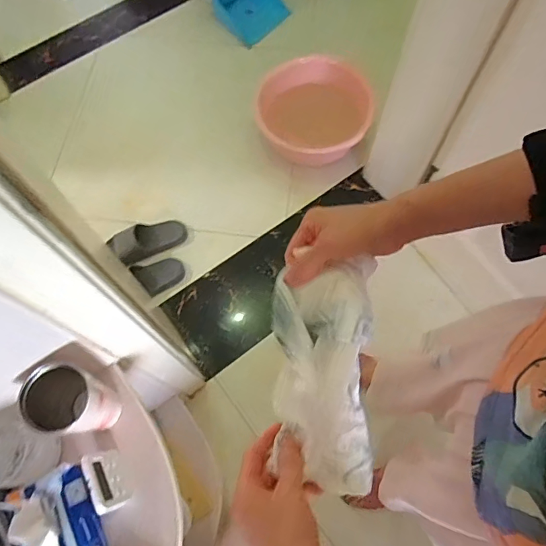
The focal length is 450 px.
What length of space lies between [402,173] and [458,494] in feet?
3.535

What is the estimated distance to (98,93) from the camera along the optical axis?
5.169 ft

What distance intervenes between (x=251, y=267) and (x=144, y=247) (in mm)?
332

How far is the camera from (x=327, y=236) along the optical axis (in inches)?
15.67

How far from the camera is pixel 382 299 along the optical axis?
1370 millimetres

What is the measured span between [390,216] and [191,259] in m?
1.074

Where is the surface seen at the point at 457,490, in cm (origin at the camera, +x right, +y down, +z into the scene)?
(17.0, 20.0, 41.1)

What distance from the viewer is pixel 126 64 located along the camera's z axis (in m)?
1.643

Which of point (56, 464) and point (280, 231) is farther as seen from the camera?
point (280, 231)

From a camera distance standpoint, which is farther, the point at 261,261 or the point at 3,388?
the point at 261,261

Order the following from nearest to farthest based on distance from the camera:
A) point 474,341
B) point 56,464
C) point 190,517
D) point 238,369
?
point 474,341 < point 56,464 < point 190,517 < point 238,369

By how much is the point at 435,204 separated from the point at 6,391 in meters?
0.541

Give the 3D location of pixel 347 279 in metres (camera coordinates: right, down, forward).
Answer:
(0.065, 0.006, 0.392)

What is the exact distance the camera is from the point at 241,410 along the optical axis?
47.88 inches

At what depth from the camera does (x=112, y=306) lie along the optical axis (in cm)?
57.4

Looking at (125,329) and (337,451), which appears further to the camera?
(125,329)

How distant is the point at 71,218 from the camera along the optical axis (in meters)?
1.389

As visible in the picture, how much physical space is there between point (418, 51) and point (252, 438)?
1.045 m

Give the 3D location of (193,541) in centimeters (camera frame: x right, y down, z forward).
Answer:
(-18.6, 63.2, 105.1)

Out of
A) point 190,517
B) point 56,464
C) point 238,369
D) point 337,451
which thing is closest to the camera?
point 337,451

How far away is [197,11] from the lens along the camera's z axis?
1.671m

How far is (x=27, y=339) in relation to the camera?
0.498 m

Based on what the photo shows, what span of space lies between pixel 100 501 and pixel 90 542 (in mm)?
70
